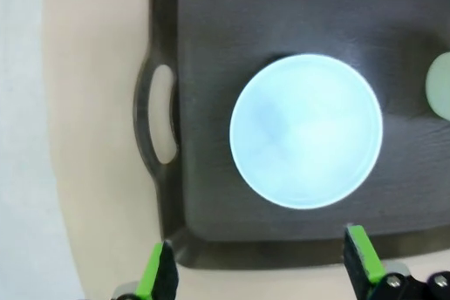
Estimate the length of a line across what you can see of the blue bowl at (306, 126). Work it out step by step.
True size ≈ 13.4 cm
Edge pixels: (306, 54), (306, 208)
Apparent size = 208 − 54 = 154 px
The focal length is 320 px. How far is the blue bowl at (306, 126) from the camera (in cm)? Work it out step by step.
Distance = focal length × true size ÷ apparent size = 320 × 13.4 ÷ 154 = 27.8 cm
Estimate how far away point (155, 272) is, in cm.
10.6
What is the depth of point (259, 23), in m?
0.262
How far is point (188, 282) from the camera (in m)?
0.311
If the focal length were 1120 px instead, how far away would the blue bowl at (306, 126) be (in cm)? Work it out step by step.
Distance = focal length × true size ÷ apparent size = 1120 × 13.4 ÷ 154 = 97.5 cm
